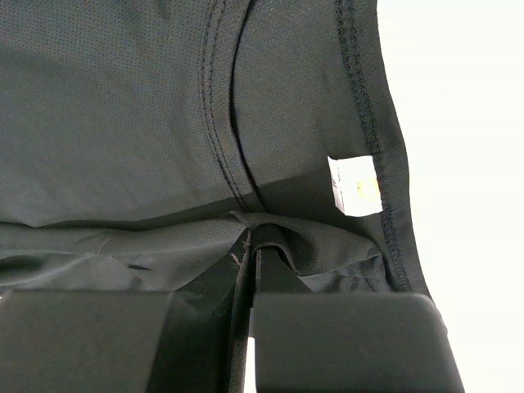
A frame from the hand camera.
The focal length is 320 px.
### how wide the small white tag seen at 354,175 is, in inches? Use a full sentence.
The true width of the small white tag seen at 354,175 is 0.8in.

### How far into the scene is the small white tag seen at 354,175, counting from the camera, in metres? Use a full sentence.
Measured from the camera, the small white tag seen at 354,175 is 0.149m away.

